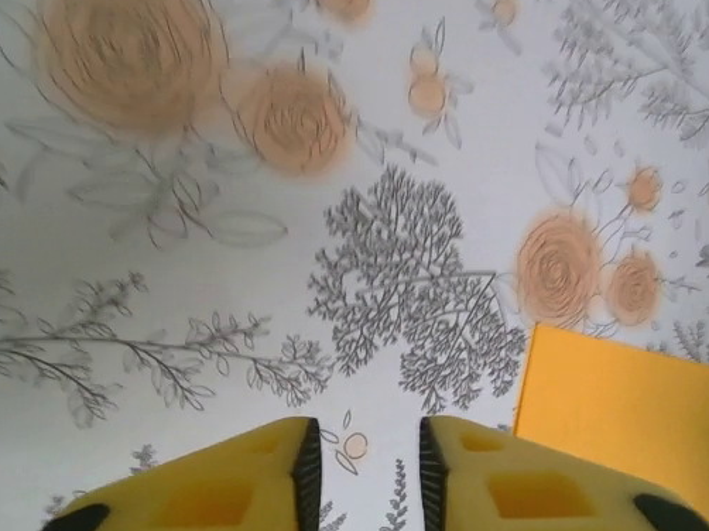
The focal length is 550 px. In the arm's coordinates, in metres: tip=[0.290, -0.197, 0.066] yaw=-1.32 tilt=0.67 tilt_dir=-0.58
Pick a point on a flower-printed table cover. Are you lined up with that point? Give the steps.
Flower-printed table cover: pixel (252, 161)
Going straight down, the gripper lands at: (263, 373)
Gap right in the picture ≈ -0.002 m
Gap up in the picture ≈ 0.053 m
Picture right, in the arm's axes = (cos(yaw), sin(yaw)) = (cos(-1.32), sin(-1.32)) = (0.248, -0.969)
Picture up, in the arm's axes = (-sin(yaw), cos(yaw)) = (0.969, 0.248)
Move = gap right * picture right + gap up * picture up = -0.002 * (0.248, -0.969) + 0.053 * (0.969, 0.248) = (0.051, 0.015) m
Target = tip + move = (0.290, -0.197) + (0.051, 0.015) = (0.341, -0.182) m
Distance to move = sqrt(0.051^2 + 0.015^2) = 0.053 m
Lined up (within 0.02 m)? 0.053 >= 0.02, so no
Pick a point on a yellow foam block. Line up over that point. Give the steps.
Yellow foam block: pixel (701, 430)
Going straight down, the gripper lands at: (263, 373)
Gap right in the picture ≈ 0.193 m
Gap up in the picture ≈ -0.053 m
Picture right, in the arm's axes = (cos(yaw), sin(yaw)) = (cos(-1.32), sin(-1.32)) = (0.248, -0.969)
Picture up, in the arm's axes = (-sin(yaw), cos(yaw)) = (0.969, 0.248)
Move = gap right * picture right + gap up * picture up = 0.193 * (0.248, -0.969) + (-0.053) * (0.969, 0.248) = (-0.003, -0.200) m
Target = tip + move = (0.290, -0.197) + (-0.003, -0.200) = (0.287, -0.397) m
Distance to move = sqrt((-0.003)^2 + (-0.200)^2) = 0.200 m
Lined up to begin with (within 0.02 m)? 0.200 >= 0.02, so no
